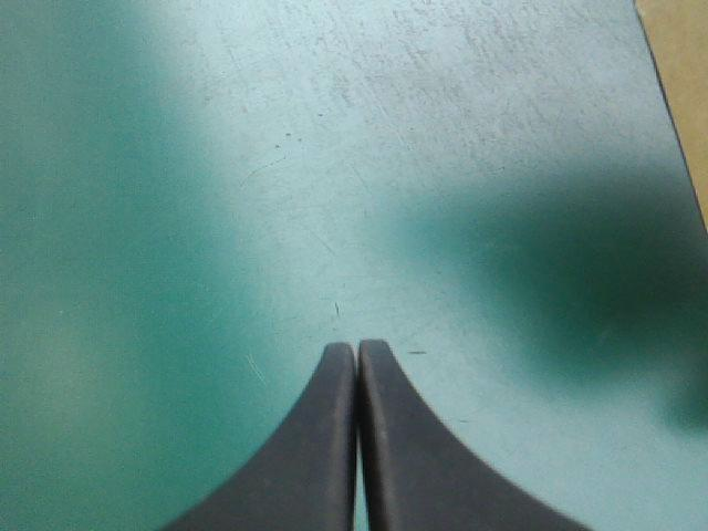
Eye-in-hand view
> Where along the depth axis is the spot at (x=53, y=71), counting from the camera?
46.5 cm
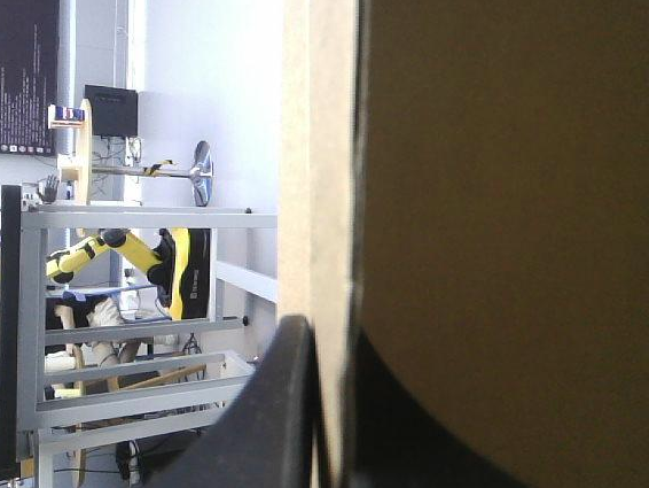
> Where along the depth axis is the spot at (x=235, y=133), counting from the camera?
357.1 cm
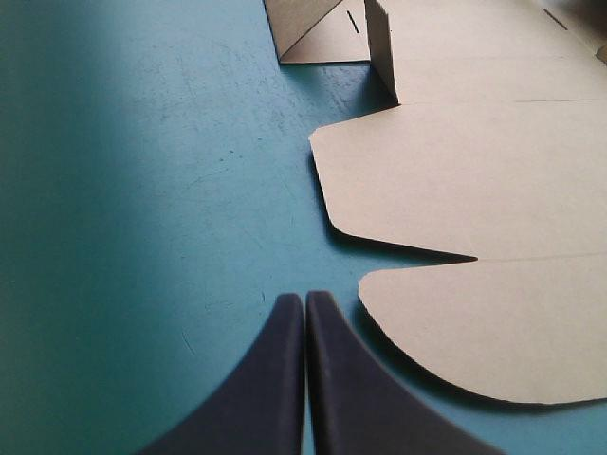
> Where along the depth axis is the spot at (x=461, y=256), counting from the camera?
34.3 cm
